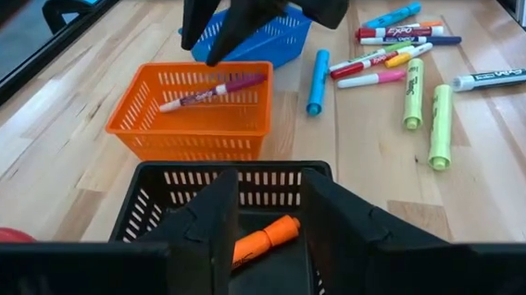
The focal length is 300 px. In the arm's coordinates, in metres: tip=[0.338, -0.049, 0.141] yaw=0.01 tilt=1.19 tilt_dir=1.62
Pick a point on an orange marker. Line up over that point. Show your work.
Orange marker: pixel (260, 239)
Spot straight below the gripper: below the picture
Error right in the picture ~ -0.012 m
Error up in the picture ~ 0.047 m
Picture right, in the arm's axes = (cos(yaw), sin(yaw)) = (cos(0.01), sin(0.01)) = (1.000, 0.010)
Picture up, in the arm's axes = (-sin(yaw), cos(yaw)) = (-0.010, 1.000)
Move = error right * picture right + error up * picture up = -0.012 * (1.000, 0.010) + 0.047 * (-0.010, 1.000) = (-0.012, 0.047) m
Target = tip + move = (0.338, -0.049) + (-0.012, 0.047) = (0.326, -0.002) m
Distance to move = sqrt((-0.012)**2 + 0.047**2) = 0.049 m
Lined up to begin with (within 0.02 m)? 0.049 >= 0.02, so no
